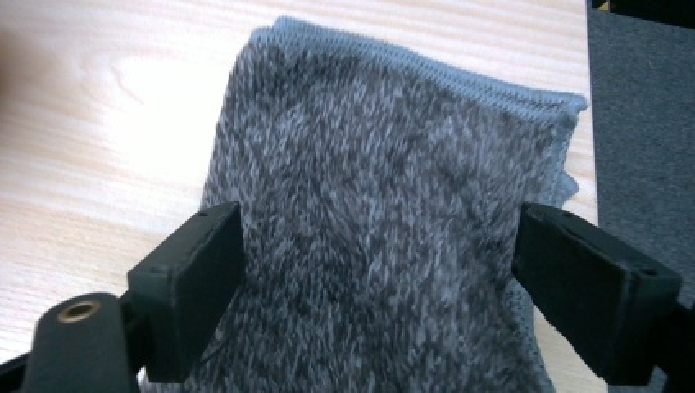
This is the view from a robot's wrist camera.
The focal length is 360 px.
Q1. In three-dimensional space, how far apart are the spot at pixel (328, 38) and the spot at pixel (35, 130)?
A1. Roughly 0.13 m

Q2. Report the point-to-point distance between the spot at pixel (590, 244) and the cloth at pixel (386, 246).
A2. Roughly 0.04 m

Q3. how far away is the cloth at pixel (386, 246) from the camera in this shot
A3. Roughly 0.09 m

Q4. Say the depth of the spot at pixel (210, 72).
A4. Roughly 0.16 m

